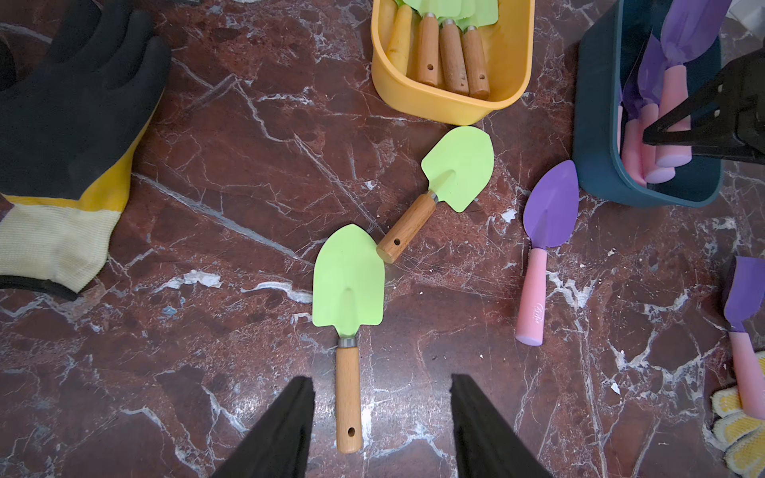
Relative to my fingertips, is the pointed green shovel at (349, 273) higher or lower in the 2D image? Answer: The pointed green shovel at (349, 273) is higher in the 2D image.
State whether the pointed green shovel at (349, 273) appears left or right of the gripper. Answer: I'd say left.
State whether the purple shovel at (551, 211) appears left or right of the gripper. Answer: I'd say right.
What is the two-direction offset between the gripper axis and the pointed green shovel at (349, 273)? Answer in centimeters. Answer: It's 3.2 cm left and 6.7 cm down.
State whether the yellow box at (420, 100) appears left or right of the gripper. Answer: I'd say right.
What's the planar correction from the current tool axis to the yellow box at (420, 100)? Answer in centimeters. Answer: Go 3.9 cm right and 8.2 cm up.
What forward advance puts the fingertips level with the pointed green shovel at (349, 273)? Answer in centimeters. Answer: Looks like 16.8 cm.
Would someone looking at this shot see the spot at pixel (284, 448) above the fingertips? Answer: No.
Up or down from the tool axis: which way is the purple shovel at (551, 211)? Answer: The gripper should go down.
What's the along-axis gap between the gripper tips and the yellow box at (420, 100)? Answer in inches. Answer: Approximately 9.0 in.
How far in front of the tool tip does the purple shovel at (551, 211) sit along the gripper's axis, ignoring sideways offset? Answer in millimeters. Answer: Still 248 mm.
